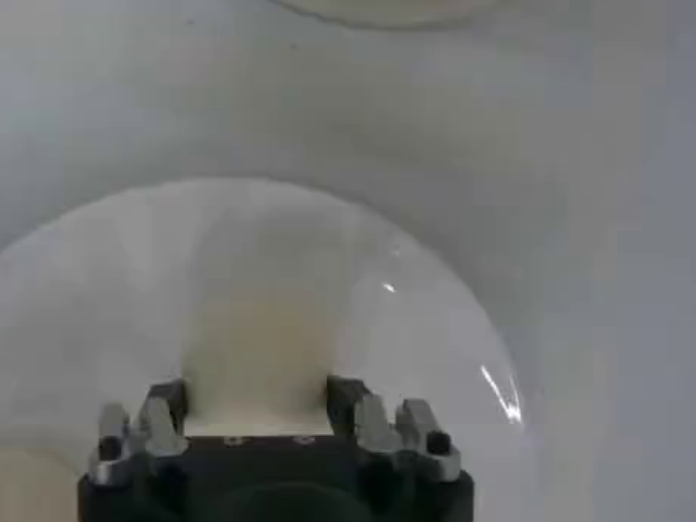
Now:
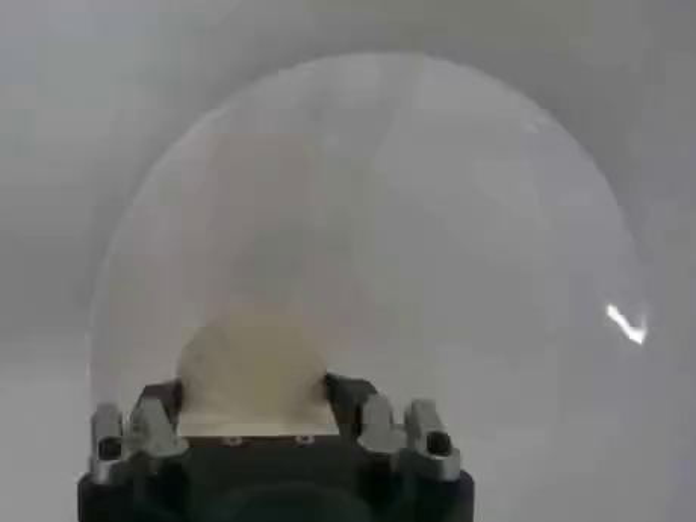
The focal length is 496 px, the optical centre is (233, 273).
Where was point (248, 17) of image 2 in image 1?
[69, 123]
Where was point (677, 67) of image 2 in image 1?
[570, 187]
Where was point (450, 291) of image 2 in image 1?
hidden
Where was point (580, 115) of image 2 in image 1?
[465, 240]
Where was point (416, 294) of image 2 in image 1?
hidden
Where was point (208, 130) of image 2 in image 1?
[5, 263]
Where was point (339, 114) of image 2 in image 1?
[169, 245]
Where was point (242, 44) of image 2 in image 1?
[60, 155]
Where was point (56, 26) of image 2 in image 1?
out of view
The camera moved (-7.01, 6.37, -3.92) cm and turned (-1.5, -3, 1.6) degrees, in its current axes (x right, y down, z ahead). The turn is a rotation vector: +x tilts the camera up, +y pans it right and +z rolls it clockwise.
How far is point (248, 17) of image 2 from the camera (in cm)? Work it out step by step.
In image 1: (69, 123)
Lens distortion: small
Without the rotation = (69, 123) rotated by (1.5, 3, -1.6) degrees = (92, 115)
Parallax in x = 92 − 248 = -156 px
Pixels from centre = 92 − 233 = -141 px
Depth = (focal length × move right − pixels from centre × move ahead) / parallax = (496 × (-7.01) − (-141) × (-3.92)) / (-156) = (-3476.96 − 552.72) / (-156) = -4029.68 / (-156) = 25.8 cm
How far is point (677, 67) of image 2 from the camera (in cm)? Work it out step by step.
In image 1: (570, 187)
Lens distortion: small
Without the rotation = (570, 187) rotated by (1.5, 3, -1.6) degrees = (608, 160)
Parallax in y = 160 − 67 = 93 px
Pixels from centre = 160 − 273 = -113 px
Depth = (focal length × move down − pixels from centre × move ahead) / parallax = (496 × 6.37 − (-113) × (-3.92)) / 93 = (3159.52 − 442.96) / 93 = 2716.56 / 93 = 29.2 cm
